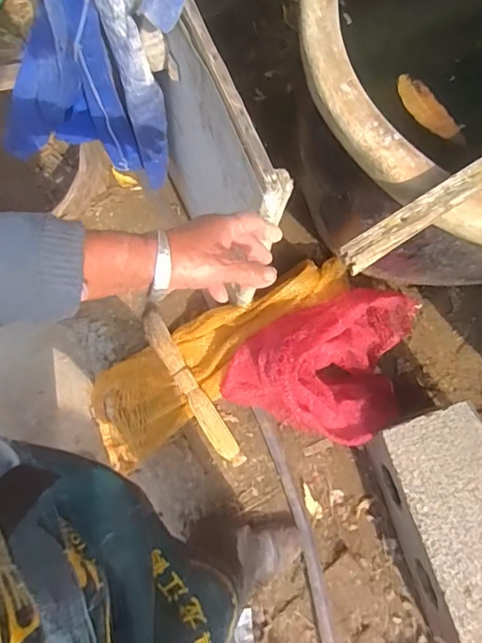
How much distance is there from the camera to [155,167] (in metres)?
1.057

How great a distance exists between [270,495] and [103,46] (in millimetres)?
965

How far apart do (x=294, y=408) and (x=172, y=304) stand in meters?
0.439

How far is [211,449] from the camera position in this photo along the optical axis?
4.142 feet

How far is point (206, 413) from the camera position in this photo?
47.92 inches

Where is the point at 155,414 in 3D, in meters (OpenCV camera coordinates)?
(-0.188, 0.180, 1.227)

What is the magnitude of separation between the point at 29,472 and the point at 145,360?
31.73 inches

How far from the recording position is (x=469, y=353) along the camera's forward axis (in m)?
1.283

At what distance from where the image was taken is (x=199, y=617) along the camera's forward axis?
0.652 meters

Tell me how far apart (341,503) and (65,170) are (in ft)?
3.512

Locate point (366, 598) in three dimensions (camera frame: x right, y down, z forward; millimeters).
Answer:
(266, 550, 1207)

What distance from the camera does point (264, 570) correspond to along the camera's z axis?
1.161m

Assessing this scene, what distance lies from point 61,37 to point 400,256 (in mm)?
632

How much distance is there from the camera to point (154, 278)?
0.415 meters

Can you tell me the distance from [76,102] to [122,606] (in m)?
0.856

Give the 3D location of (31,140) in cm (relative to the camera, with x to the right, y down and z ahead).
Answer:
(-46.3, -41.7, 111.7)

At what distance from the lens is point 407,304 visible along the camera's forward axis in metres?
1.223

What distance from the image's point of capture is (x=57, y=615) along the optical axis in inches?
14.98
